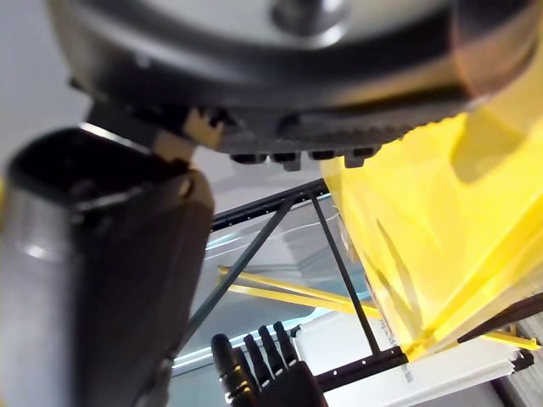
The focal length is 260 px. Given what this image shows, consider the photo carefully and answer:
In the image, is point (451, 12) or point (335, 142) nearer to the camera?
point (451, 12)

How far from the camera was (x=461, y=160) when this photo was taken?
14.6 cm

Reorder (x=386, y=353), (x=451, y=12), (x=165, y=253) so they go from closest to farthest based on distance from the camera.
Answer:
(x=451, y=12) < (x=165, y=253) < (x=386, y=353)

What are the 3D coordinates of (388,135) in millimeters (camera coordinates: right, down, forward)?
(29, -19, 68)

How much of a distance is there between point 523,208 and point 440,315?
0.140m

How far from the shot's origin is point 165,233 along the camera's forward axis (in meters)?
0.061

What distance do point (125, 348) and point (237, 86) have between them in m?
0.066

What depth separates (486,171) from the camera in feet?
0.438

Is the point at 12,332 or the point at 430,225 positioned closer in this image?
the point at 12,332

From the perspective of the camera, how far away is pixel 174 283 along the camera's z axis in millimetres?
71

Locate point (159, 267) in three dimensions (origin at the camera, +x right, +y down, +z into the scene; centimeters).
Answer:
(-2.9, 1.5, 6.3)

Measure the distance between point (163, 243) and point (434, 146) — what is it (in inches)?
6.37

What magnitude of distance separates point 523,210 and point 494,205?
1.4 cm

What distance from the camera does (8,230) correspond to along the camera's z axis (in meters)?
0.044

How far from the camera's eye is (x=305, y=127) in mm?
63

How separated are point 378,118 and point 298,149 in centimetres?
2.4

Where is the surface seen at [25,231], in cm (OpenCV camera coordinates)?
(-4.3, 0.4, 4.4)

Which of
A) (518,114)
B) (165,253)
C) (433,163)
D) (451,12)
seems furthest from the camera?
(433,163)

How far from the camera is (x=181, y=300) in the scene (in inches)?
3.05

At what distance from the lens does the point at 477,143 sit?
0.439 feet

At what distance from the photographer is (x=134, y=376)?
7.0 centimetres

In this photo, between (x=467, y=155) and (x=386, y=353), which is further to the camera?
(x=386, y=353)
